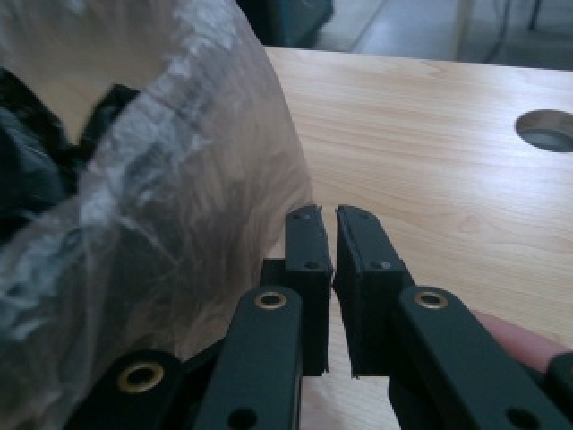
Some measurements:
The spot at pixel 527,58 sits 1.478 metres from the camera.
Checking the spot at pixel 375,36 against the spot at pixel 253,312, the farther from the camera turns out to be the spot at pixel 375,36.
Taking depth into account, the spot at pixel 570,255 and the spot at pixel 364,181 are 0.122 metres apart.
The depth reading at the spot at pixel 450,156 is 0.264 metres.
